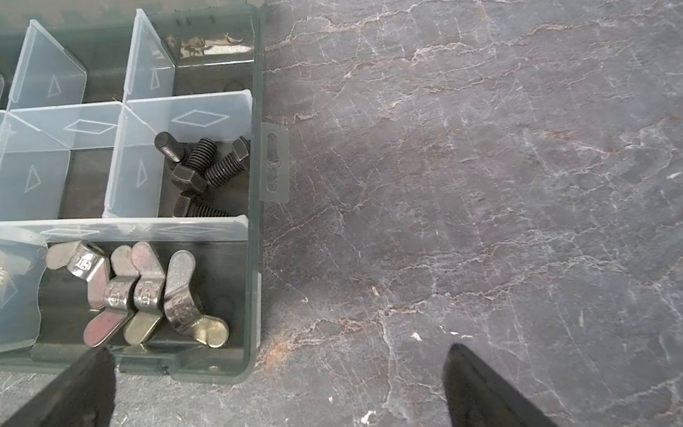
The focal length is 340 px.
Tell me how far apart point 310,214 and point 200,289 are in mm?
80

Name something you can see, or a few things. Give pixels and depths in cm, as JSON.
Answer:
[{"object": "wing nuts", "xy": [141, 295], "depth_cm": 18.1}, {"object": "black screws", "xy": [205, 168], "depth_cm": 20.6}]

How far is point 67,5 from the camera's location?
246 millimetres

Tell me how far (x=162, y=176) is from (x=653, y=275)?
11.42 inches

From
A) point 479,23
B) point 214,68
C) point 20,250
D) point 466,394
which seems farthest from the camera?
point 479,23

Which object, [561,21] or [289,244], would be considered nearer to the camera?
[289,244]

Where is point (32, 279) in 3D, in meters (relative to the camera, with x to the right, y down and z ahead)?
(-0.190, 0.039, 0.185)

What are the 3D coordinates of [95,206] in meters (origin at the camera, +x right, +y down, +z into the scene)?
(-0.169, -0.004, 0.209)

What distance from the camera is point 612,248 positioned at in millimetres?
225

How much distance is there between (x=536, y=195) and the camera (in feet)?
0.75

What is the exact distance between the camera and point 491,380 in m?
0.09

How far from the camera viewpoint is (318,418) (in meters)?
0.20

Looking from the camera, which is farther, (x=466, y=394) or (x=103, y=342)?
(x=103, y=342)

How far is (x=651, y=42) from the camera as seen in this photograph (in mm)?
259

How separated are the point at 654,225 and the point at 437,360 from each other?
0.14 metres

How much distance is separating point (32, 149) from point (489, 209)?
0.28 m

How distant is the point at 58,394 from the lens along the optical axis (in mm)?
69

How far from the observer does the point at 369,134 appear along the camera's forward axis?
23.3 centimetres
